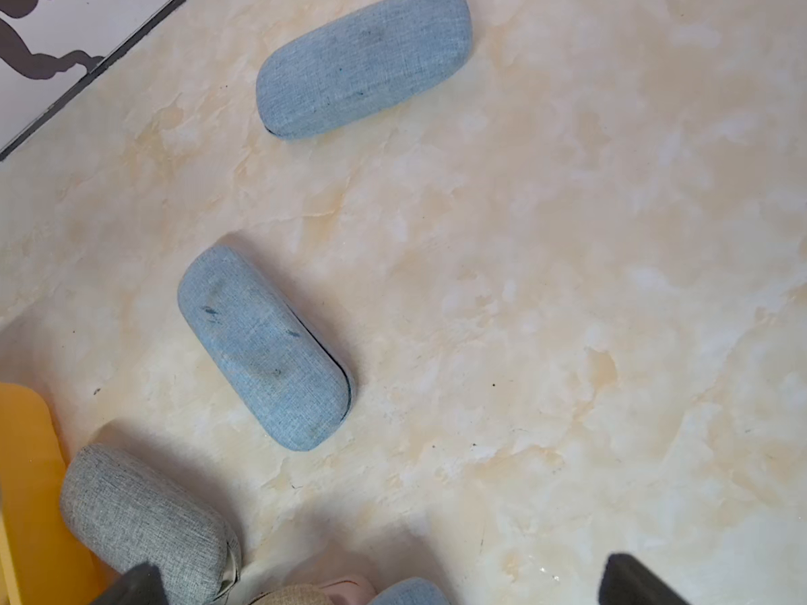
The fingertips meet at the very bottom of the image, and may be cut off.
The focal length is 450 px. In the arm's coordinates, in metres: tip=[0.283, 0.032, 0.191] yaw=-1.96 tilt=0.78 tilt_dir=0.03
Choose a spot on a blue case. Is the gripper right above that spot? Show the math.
Blue case: at (383, 53)
Spot straight below the gripper: (510, 503)
Error right in the image ≈ -0.061 m
Error up in the image ≈ 0.269 m
Image right, in the arm's axes = (cos(yaw), sin(yaw)) = (cos(-1.96), sin(-1.96)) = (-0.379, -0.925)
Image up, in the arm's axes = (-sin(yaw), cos(yaw)) = (0.925, -0.379)
Move = error right * image right + error up * image up = -0.061 * (-0.379, -0.925) + 0.269 * (0.925, -0.379) = (0.272, -0.046) m
Target = tip + move = (0.283, 0.032) + (0.272, -0.046) = (0.555, -0.014) m
Length of the move = sqrt(0.272^2 + (-0.046)^2) = 0.276 m
Lined up (within 0.02 m)? 0.276 >= 0.02, so no
